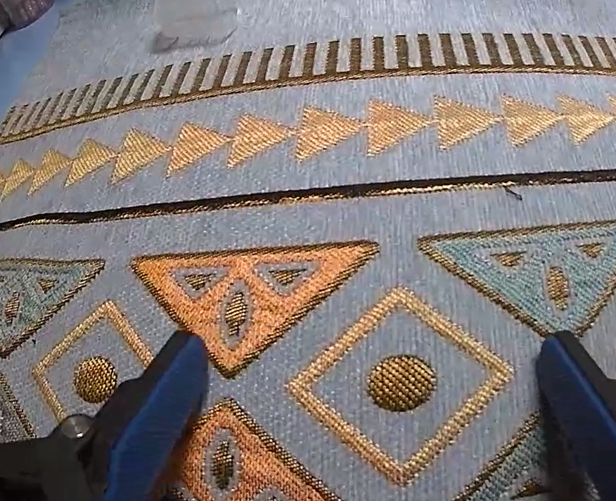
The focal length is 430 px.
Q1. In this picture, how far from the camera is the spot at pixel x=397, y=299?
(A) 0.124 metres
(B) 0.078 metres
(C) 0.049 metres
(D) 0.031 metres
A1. (A)

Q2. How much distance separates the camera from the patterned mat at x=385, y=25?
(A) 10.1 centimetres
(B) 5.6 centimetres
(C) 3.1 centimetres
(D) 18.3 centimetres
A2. (D)

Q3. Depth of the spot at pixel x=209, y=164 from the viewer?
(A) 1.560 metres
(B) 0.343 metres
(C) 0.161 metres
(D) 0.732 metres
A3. (C)

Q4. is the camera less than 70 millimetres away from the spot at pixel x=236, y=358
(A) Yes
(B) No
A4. (B)

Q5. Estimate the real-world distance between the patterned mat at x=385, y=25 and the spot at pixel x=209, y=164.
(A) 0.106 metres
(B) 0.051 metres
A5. (A)

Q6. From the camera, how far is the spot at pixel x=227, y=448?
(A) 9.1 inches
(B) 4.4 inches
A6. (B)

